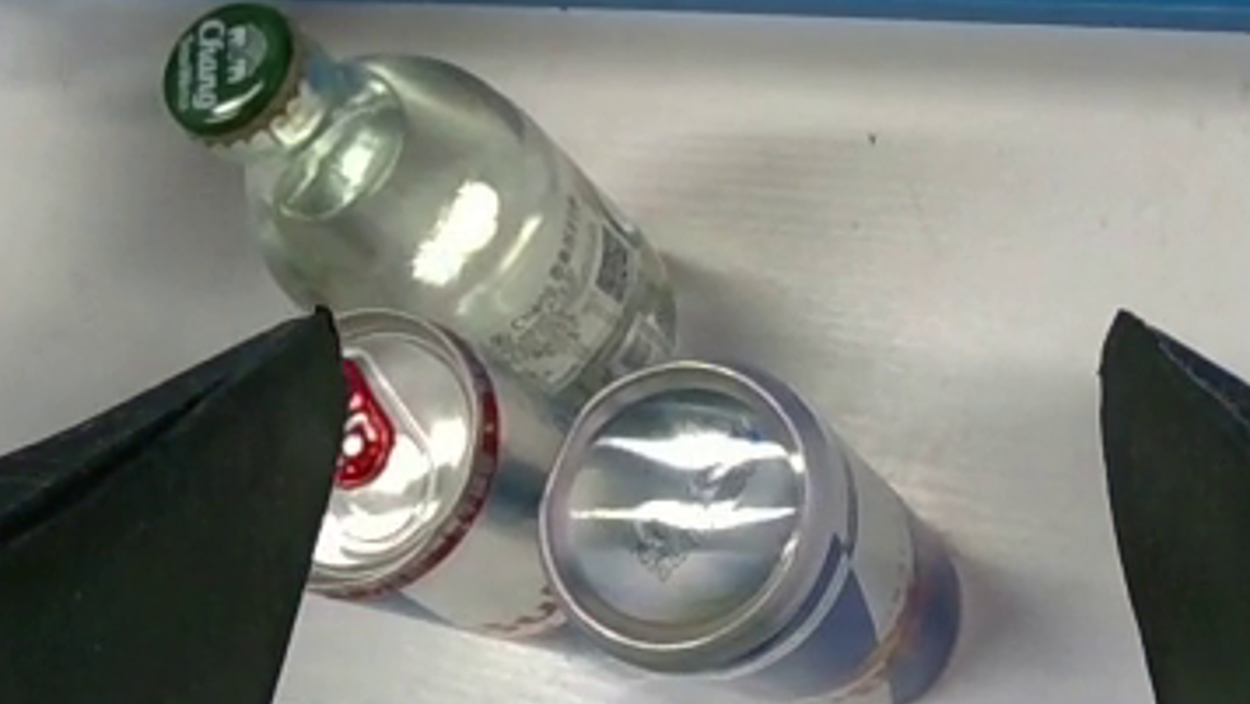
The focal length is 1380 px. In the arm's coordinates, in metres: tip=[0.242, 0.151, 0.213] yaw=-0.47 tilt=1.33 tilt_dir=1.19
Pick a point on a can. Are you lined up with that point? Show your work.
Can: pixel (716, 534)
Where the gripper would land if lowered vertically: (1019, 616)
Offset right in the picture ≈ -0.026 m
Offset up in the picture ≈ -0.004 m
Picture right, in the arm's axes = (cos(yaw), sin(yaw)) = (cos(-0.47), sin(-0.47)) = (0.892, -0.453)
Picture up, in the arm's axes = (-sin(yaw), cos(yaw)) = (0.453, 0.892)
Move = offset right · picture right + offset up · picture up = -0.026 · (0.892, -0.453) + (-0.004) · (0.453, 0.892) = (-0.025, 0.008) m
Target = tip + move = (0.242, 0.151) + (-0.025, 0.008) = (0.217, 0.159) m
Length of the move = √((-0.025)² + 0.008²) = 0.026 m
Lined up (within 0.02 m)? 0.026 ≥ 0.02, so no
